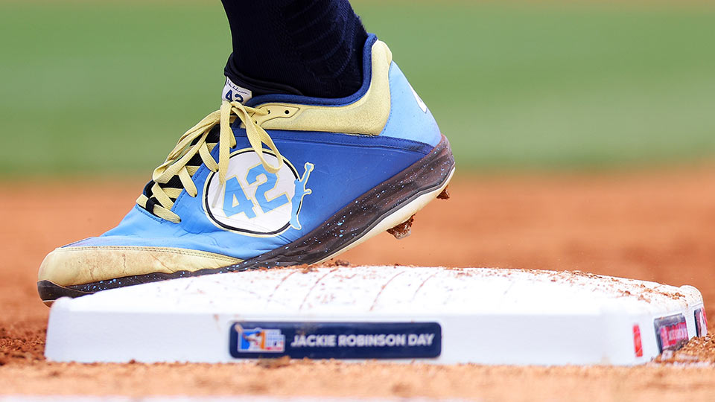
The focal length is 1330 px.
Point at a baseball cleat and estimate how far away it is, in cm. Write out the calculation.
Location: (269, 187)
Edge pixels: (37, 285), (433, 121)
Size in pixels = sqrt((433 - 37)**2 + (285 - 121)**2) = 429 px
Real size ~ 32.1 cm
Distance = focal length * real size / size in pixels = 1330 * 32.1 / 429 = 99.5 cm
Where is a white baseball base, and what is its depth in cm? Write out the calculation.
Location: (380, 319)
Edge pixels: (49, 319), (701, 315)
Size in pixels = sqrt((701 - 49)**2 + (319 - 315)**2) = 652 px
Real size ~ 41.2 cm
Distance = focal length * real size / size in pixels = 1330 * 41.2 / 652 = 84.0 cm
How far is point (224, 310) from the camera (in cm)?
83.5
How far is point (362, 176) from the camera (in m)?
1.006
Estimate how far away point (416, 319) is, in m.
0.820
